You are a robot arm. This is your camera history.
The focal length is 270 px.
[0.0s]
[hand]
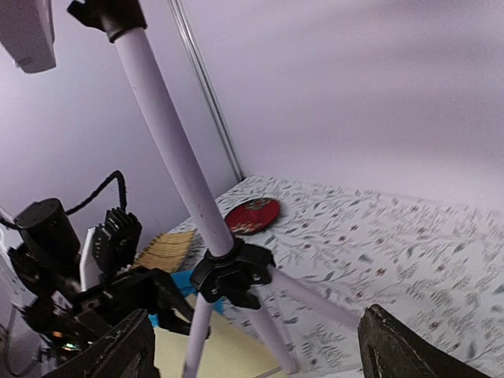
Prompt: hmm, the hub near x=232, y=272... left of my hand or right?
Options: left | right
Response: left

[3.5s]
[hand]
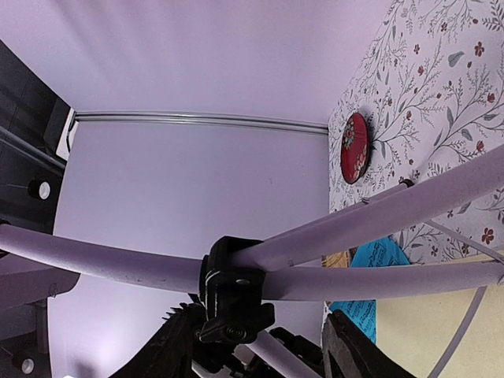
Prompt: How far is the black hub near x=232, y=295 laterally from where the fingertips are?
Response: left by 1.0 cm

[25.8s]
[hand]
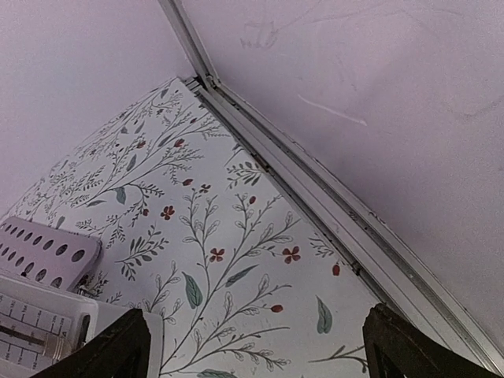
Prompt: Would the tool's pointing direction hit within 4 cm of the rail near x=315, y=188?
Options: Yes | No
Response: No

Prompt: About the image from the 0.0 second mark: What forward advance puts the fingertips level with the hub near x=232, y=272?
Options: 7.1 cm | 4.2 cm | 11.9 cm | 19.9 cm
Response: 7.1 cm

